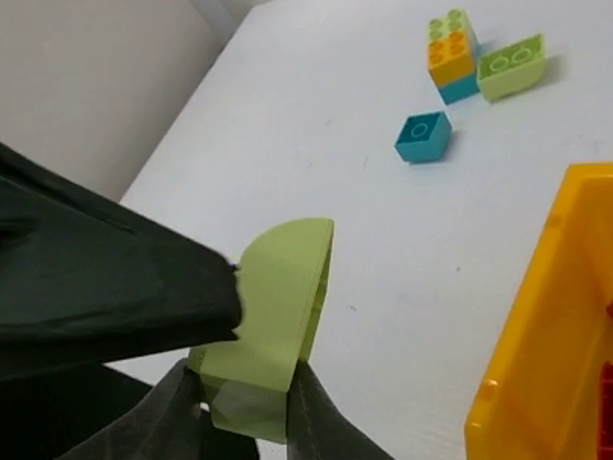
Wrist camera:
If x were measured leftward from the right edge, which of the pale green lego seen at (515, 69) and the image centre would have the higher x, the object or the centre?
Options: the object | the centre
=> the centre
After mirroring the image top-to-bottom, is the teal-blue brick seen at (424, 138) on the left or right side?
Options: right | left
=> right
